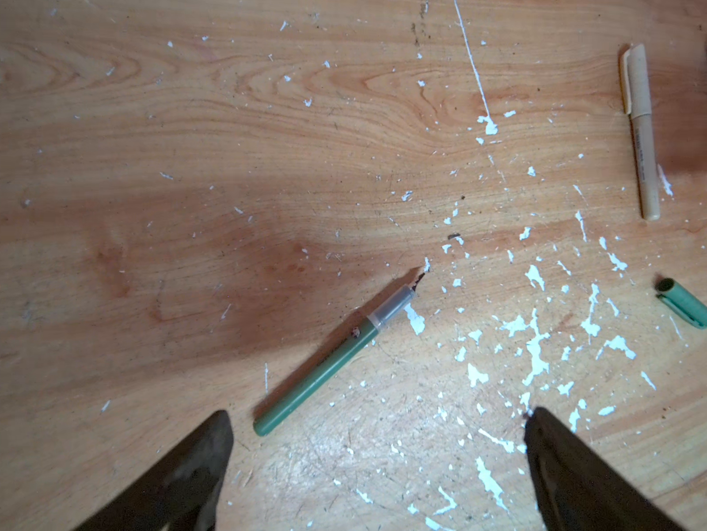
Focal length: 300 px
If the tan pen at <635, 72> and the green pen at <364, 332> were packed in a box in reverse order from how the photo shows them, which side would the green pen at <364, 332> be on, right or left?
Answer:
right
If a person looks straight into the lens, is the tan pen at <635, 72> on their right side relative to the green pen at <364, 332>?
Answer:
no
